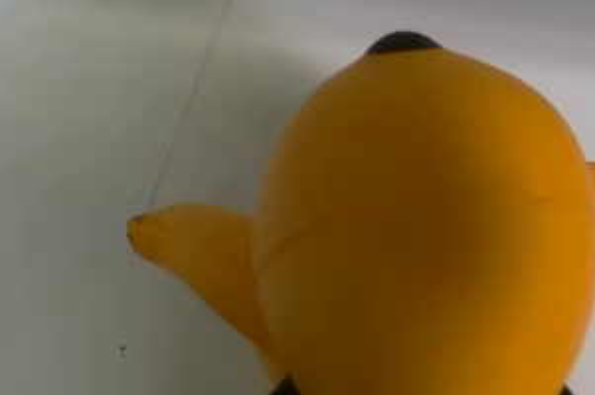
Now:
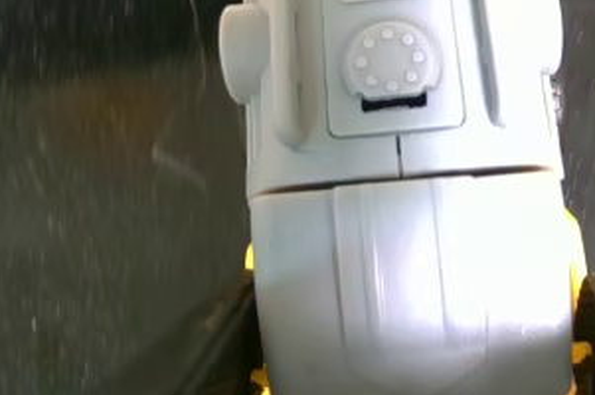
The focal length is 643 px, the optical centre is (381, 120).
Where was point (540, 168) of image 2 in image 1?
moved
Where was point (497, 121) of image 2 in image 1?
moved
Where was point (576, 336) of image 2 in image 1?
on the gripper
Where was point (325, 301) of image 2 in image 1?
moved
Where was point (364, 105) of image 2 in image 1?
moved
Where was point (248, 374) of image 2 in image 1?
on the gripper
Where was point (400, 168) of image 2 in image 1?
moved
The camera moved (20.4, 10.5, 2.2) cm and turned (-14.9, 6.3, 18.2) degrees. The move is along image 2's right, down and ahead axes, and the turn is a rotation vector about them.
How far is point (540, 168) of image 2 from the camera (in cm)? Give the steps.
Same point in image 1: it moved, so can't triangulate
Estimated depth ≈ 8.5 cm
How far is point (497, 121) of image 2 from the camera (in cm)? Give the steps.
Same point in image 1: it moved, so can't triangulate
Estimated depth ≈ 8.3 cm
